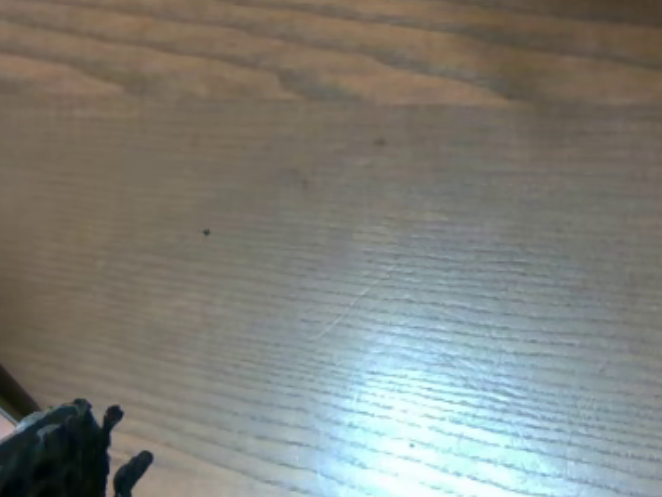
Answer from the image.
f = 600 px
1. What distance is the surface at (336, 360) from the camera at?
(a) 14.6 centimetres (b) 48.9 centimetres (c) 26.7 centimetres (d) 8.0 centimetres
(c) 26.7 centimetres
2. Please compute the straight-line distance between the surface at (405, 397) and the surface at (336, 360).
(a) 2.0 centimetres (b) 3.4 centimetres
(b) 3.4 centimetres
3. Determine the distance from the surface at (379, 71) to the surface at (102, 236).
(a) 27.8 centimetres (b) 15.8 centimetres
(b) 15.8 centimetres
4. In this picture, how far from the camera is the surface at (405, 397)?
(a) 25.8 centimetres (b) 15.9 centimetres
(a) 25.8 centimetres
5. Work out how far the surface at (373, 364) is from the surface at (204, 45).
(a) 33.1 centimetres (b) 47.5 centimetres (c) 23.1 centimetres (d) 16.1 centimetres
(d) 16.1 centimetres
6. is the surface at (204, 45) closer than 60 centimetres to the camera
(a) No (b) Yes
(b) Yes
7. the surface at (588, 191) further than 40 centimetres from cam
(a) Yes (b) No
(b) No
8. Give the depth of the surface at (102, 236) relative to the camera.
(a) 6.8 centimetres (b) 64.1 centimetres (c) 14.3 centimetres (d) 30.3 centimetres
(d) 30.3 centimetres
